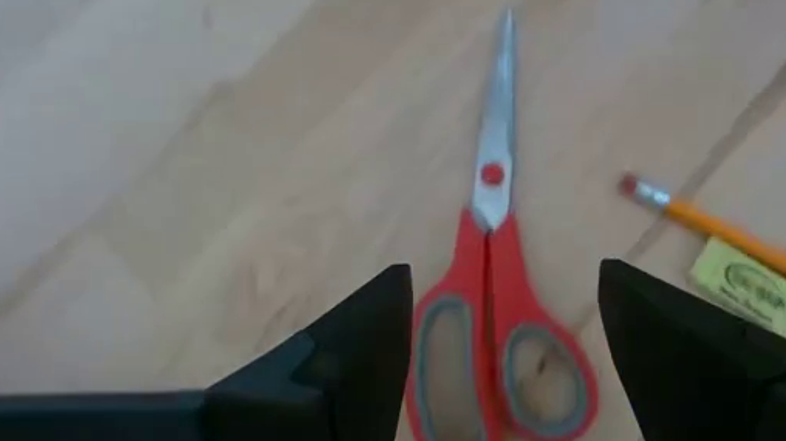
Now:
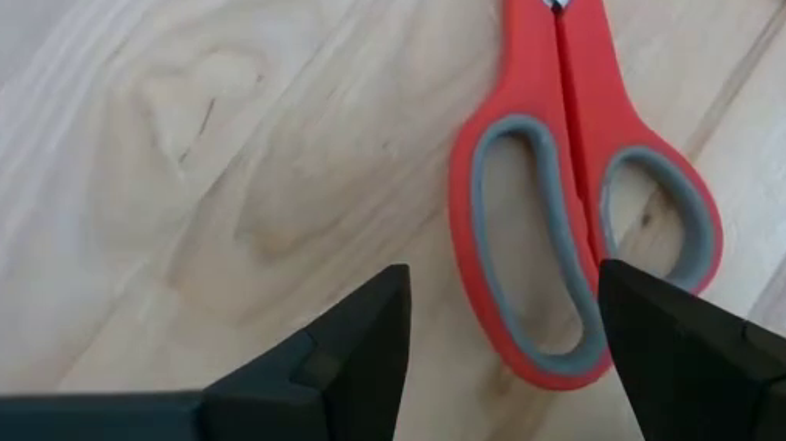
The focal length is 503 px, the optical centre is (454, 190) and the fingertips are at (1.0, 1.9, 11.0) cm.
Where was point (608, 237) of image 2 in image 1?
[508, 381]
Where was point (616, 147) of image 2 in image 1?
[513, 320]
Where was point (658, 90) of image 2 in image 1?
[554, 280]
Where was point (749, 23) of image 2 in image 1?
[627, 235]
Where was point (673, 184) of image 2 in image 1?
[560, 351]
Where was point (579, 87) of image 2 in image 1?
[493, 281]
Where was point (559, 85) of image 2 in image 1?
[481, 279]
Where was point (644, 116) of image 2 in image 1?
[540, 300]
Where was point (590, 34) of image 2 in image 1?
[507, 250]
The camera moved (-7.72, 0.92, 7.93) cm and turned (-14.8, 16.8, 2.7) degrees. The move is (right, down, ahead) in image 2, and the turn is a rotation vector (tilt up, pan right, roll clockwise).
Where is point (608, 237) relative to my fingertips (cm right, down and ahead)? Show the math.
Same point in image 1: (508, 381)
Lens distortion: small
Without the rotation = (508, 381) rotated by (14.8, -16.8, -2.7) degrees = (365, 244)
Parallax in x = 365 − 608 = -243 px
Pixels from centre = 365 − 454 = -89 px
Depth = (focal length × move right − pixels from centre × move ahead) ÷ parallax = (503 × (-7.72) − (-89) × 7.93) ÷ (-243) = (-3883.16 − (-705.77)) ÷ (-243) = -3177.39 ÷ (-243) = 13.1 cm
Right of the camera = (x − centre x) × depth ÷ focal length = (608 − 454) × 13.1 ÷ 503 = 4.0 cm
Down from the camera = (y − centre y) × depth ÷ focal length = (237 − 190) × 13.1 ÷ 503 = 1.2 cm
From the fingertips = (right, down, depth) − fingertips = (4.0, 1.2, 13.1) − (1.0, 1.9, 11.0) = (3.0, -0.7, 2.1) cm
Between the fingers? no
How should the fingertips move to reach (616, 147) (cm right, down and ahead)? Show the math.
Same point in image 1: (513, 320)
Lens distortion: small
Without the rotation = (513, 320) rotated by (14.8, -16.8, -2.7) degrees = (367, 188)
Parallax in x = 367 − 616 = -249 px
Pixels from centre = 367 − 454 = -87 px
Depth = (focal length × move right − pixels from centre × move ahead) ÷ parallax = (503 × (-7.72) − (-87) × 7.93) ÷ (-249) = (-3883.16 − (-689.91)) ÷ (-249) = -3193.25 ÷ (-249) = 12.8 cm
Right of the camera = (x − centre x) × depth ÷ focal length = (616 − 454) × 12.8 ÷ 503 = 4.1 cm
Down from the camera = (y − centre y) × depth ÷ focal length = (147 − 190) × 12.8 ÷ 503 = -1.1 cm
From the fingertips = (right, down, depth) − fingertips = (4.1, -1.1, 12.8) − (1.0, 1.9, 11.0) = (3.1, -3.0, 1.8) cm
Between the fingers? no
